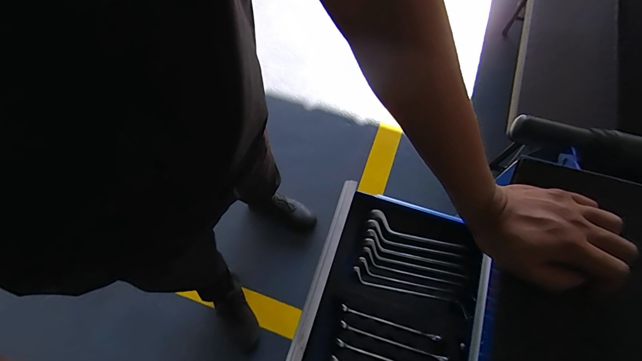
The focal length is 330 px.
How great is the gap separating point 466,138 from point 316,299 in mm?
284

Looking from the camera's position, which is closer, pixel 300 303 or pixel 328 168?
pixel 300 303

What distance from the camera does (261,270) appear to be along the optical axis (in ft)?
4.04

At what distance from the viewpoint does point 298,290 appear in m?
1.20

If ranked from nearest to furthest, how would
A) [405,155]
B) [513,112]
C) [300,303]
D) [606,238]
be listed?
[606,238]
[513,112]
[300,303]
[405,155]

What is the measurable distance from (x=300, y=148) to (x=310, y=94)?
25.0cm

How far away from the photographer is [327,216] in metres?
1.48

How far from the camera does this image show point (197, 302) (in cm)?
115.8

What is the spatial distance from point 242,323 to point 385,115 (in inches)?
38.14

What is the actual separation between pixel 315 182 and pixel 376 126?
0.37 meters

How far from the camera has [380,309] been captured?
48.6 cm

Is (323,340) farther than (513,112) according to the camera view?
No

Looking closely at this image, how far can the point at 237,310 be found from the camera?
1.15 meters

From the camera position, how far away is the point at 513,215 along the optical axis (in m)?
0.33

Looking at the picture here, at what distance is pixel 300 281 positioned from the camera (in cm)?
120.7

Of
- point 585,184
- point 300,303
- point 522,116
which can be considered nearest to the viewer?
point 585,184

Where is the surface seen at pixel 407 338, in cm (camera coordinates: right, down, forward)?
(12.1, 22.2, 46.7)

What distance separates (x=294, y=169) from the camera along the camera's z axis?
1.54 meters

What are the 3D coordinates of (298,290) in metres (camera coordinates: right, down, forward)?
(-0.081, 0.395, 1.203)

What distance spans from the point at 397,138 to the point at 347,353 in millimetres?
1075

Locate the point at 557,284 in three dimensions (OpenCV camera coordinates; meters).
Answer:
(0.223, 0.098, 0.316)
